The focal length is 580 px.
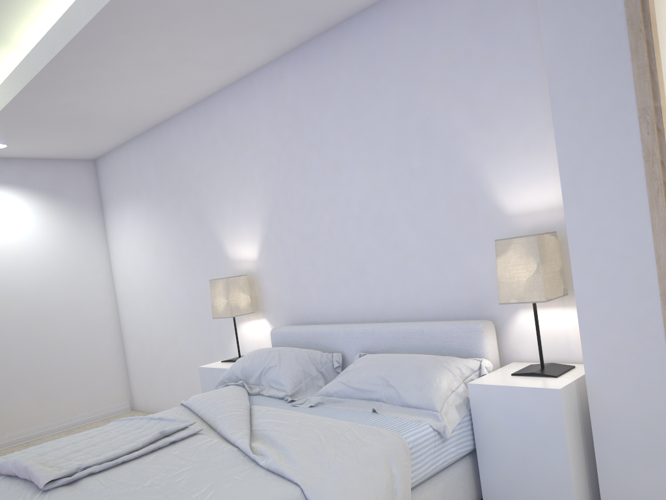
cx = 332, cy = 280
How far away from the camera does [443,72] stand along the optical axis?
2798 mm

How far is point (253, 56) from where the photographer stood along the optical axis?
355 centimetres

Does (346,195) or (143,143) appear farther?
(143,143)

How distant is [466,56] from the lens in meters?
2.70

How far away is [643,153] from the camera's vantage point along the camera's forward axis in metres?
1.95

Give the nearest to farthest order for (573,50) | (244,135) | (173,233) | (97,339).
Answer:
(573,50), (244,135), (173,233), (97,339)

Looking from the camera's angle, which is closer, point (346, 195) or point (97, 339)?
point (346, 195)

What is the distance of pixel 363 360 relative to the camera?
287cm

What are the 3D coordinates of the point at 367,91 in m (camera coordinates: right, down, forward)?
(0.19, -1.03, 3.14)

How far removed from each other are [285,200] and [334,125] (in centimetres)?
63

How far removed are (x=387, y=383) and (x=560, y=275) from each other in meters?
0.89

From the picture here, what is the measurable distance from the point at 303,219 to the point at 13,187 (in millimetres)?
3090

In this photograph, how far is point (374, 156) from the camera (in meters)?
3.16

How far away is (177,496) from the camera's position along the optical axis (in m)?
1.84

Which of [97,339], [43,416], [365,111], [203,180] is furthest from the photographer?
[97,339]

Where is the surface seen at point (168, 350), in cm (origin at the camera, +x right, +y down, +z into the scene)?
(-146, 62, 510)

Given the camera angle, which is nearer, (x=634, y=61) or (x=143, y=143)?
(x=634, y=61)

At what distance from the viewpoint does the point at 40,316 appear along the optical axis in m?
5.21

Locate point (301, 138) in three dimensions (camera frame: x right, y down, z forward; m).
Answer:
(-0.19, -0.88, 3.56)

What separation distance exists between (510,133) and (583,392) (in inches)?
45.9

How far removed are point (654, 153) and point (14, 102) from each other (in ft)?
12.2

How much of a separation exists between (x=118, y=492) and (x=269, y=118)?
2544 mm

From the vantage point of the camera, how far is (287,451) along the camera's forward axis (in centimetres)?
204
